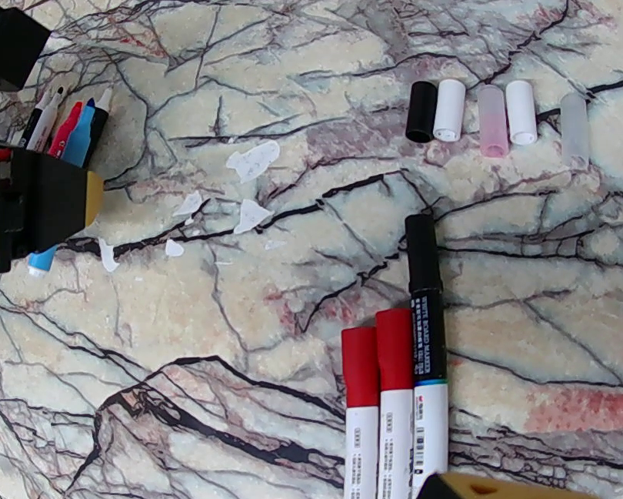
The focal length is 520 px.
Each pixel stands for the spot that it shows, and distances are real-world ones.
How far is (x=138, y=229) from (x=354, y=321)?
0.538 feet

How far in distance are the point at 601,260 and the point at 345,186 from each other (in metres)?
0.15

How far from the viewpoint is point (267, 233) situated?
29.4cm

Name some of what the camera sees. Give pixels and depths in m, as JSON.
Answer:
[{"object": "marble table", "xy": [225, 375], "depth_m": 0.278}, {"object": "loose pen caps", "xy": [491, 121], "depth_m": 0.250}, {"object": "black cap", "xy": [421, 252], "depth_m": 0.244}]

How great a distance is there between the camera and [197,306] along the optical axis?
0.30 meters

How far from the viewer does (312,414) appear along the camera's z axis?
9.96 inches

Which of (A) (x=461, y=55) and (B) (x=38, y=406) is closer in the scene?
(A) (x=461, y=55)

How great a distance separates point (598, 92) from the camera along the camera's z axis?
0.24 m

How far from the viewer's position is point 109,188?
0.36 meters

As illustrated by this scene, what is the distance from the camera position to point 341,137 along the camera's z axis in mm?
293

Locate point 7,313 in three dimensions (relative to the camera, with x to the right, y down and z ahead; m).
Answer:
(-0.242, 0.055, 0.365)

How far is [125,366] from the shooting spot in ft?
1.00

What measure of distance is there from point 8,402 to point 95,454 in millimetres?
105

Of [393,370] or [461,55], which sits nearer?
[393,370]

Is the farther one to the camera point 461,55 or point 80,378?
point 80,378

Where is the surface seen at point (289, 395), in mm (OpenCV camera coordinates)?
(-9, 75, 261)

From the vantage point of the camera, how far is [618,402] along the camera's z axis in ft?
0.64

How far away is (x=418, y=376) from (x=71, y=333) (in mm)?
239
